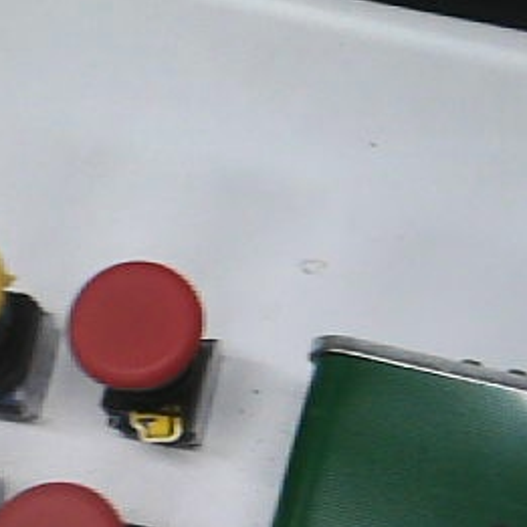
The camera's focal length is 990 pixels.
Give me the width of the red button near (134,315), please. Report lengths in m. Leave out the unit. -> 0.037
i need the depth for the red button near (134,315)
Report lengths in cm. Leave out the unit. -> 27.6
